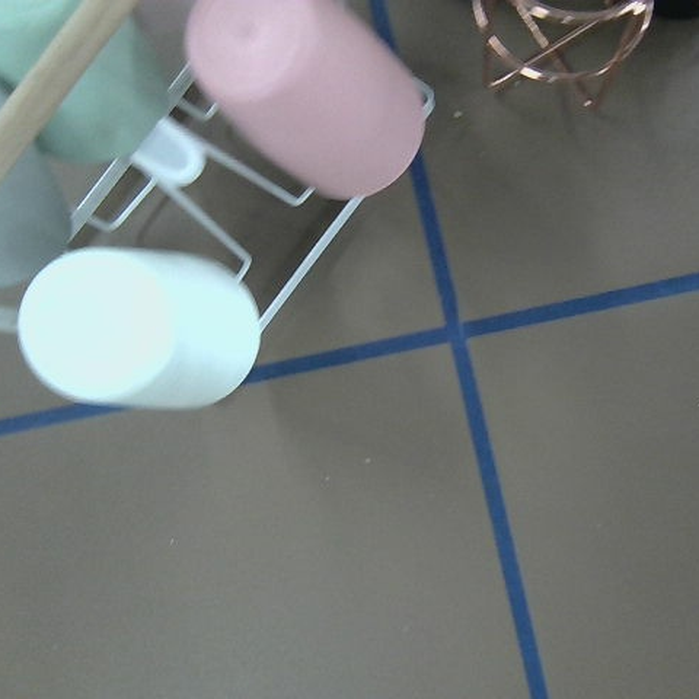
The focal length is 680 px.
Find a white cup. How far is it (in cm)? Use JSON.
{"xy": [136, 328], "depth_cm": 24.0}
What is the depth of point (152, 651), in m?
0.40
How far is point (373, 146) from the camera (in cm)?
30.6
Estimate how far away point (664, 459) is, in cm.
38.4
